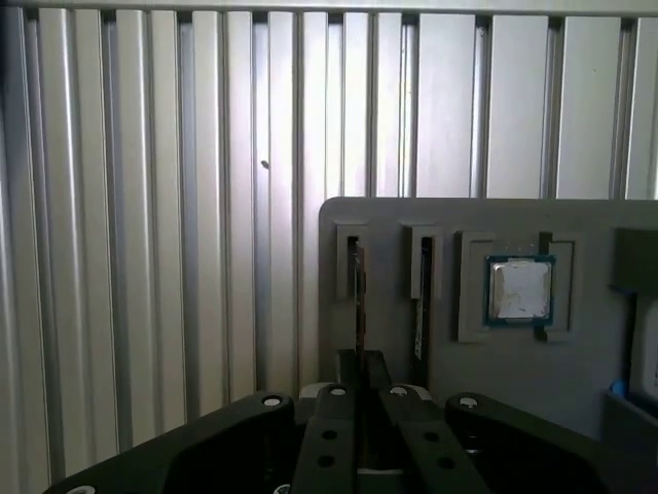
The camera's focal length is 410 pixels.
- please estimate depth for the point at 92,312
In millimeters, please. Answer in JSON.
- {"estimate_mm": 224}
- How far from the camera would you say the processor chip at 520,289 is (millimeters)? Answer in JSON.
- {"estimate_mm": 206}
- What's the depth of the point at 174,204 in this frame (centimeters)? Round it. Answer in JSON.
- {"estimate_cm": 22}
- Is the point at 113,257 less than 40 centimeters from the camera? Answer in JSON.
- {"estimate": true}
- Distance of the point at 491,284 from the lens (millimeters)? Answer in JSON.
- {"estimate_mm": 206}
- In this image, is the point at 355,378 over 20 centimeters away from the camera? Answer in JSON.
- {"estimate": false}
